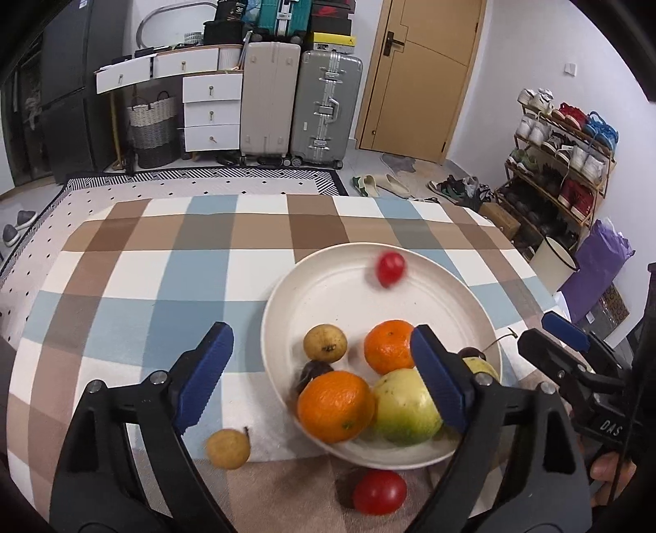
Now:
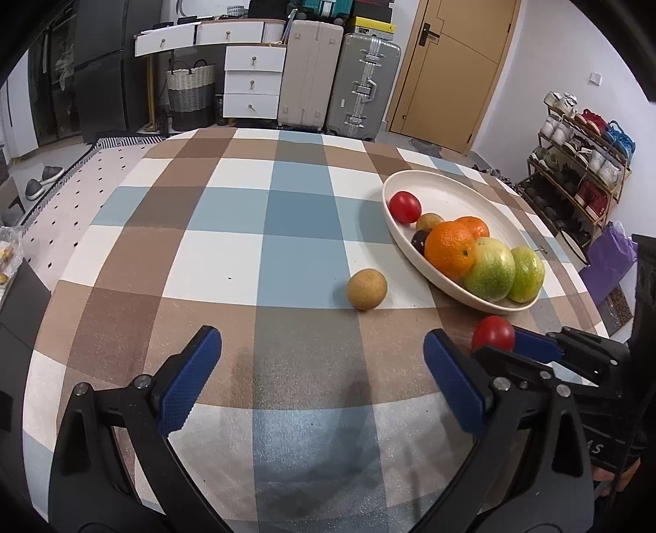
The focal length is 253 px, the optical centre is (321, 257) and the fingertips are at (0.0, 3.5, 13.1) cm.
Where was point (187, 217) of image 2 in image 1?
[85, 340]
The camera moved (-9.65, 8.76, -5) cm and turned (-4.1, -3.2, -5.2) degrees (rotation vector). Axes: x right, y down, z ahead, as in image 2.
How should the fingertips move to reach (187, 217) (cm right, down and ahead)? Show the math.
In image 1: (85, 340)
Lens distortion: too large to triangulate
Depth ≈ 22.0 cm
Right of the camera ≈ -13.0 cm
Down from the camera ≈ -3.9 cm
From the fingertips = (right, down, depth) − fingertips = (-13.0, -3.9, 22.0) − (0.0, 3.5, 13.1) = (-13.0, -7.4, 8.9) cm
Is that point where the fingertips would close? no
